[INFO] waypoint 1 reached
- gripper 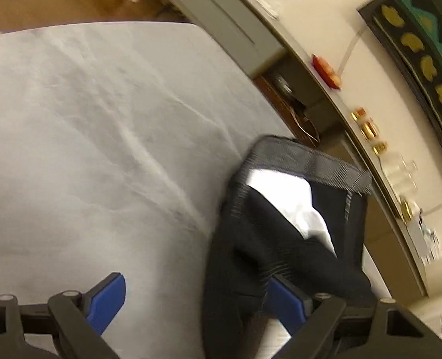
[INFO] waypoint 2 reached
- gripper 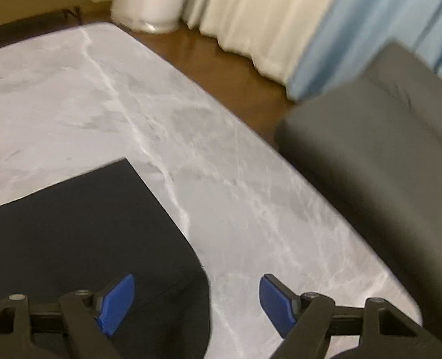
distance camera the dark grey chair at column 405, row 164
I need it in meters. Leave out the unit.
0.60
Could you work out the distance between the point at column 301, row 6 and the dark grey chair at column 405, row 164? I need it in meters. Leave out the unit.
0.93
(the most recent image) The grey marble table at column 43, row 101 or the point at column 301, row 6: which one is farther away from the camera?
point at column 301, row 6
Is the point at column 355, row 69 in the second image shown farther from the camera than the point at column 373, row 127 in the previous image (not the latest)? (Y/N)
N
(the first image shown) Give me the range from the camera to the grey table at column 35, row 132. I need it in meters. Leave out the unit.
0.19
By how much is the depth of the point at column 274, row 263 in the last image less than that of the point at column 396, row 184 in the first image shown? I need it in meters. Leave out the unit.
1.28
